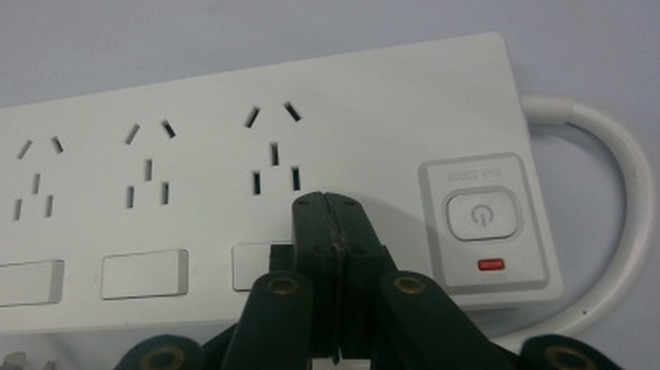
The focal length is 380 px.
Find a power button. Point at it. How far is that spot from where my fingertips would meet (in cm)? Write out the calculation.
Where the fingertips would meet: at (319, 225), depth: about 11.2 cm
Power button: at (481, 212), depth: about 10.5 cm
Forward = object depth - fingertip depth = 10.5 - 11.2 = -0.7 cm
Right of the fingertips: about 4.4 cm
Down from the fingertips: about -0.4 cm
Straight-line distance = sqrt(forward^2 + right^2 + down^2) = sqrt((-0.7)^2 + 4.4^2 + (-0.4)^2) = 4.5 cm
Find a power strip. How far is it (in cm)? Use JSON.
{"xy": [110, 196], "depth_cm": 13.1}
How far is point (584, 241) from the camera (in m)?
0.121
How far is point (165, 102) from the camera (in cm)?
13.6
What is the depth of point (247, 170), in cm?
12.3
